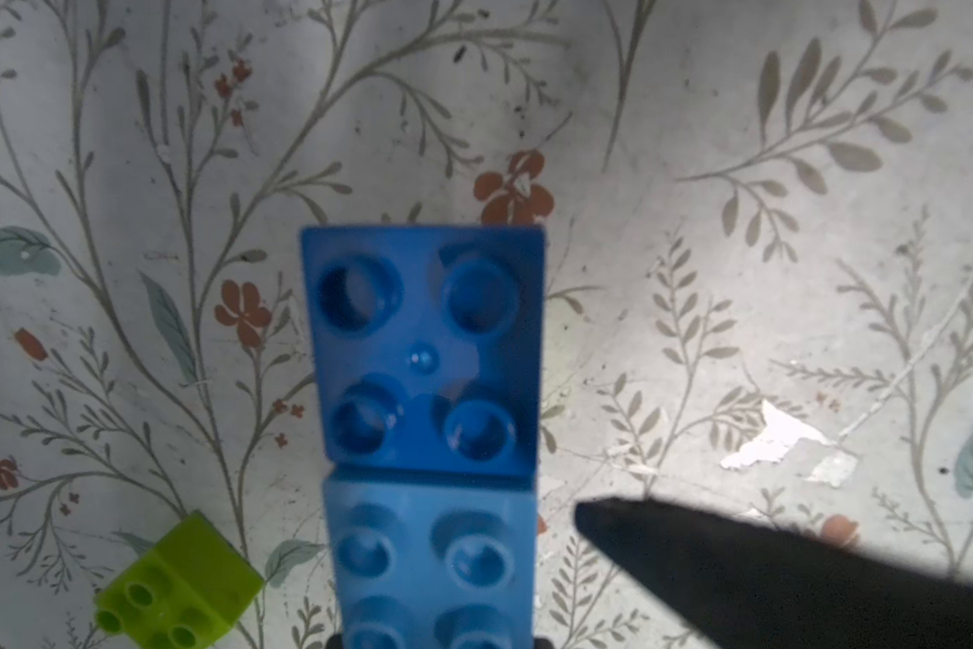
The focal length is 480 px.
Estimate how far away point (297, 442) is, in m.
0.137
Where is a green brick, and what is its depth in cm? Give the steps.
Position in the image: (179, 594)
Opposite edges: (140, 557), (214, 642)
Size in pixels = sqrt((214 - 140)**2 + (642 - 557)**2) = 113 px
Real size ~ 3.1 cm
Depth = focal length * real size / size in pixels = 480 * 3.1 / 113 = 13.2 cm
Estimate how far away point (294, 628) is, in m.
0.161
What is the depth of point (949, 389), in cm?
11.1
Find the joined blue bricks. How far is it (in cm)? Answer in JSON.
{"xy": [432, 425], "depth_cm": 6.6}
